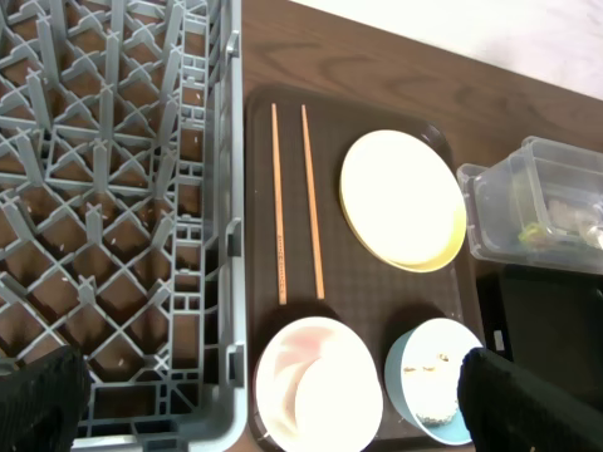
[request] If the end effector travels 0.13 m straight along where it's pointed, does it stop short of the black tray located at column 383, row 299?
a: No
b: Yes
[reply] b
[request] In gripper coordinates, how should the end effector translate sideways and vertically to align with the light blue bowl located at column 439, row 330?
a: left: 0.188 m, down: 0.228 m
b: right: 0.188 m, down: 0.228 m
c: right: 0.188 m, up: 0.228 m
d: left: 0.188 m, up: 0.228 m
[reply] b
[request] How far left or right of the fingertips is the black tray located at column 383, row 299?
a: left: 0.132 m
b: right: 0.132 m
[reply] b
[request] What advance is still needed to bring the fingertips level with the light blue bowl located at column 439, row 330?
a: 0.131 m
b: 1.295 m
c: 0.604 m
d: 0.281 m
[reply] d
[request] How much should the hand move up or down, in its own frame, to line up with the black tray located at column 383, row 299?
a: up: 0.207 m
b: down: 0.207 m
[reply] b
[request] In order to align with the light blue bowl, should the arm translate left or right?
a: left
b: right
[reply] b
